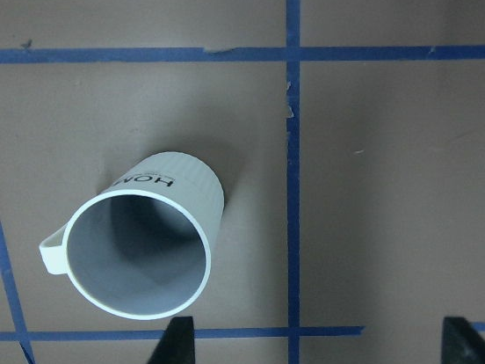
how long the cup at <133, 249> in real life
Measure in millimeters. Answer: Around 116 millimeters long.
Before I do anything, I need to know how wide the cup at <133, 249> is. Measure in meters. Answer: My estimate is 0.080 meters.
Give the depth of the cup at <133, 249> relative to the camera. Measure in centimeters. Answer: Its depth is about 29.9 centimeters.
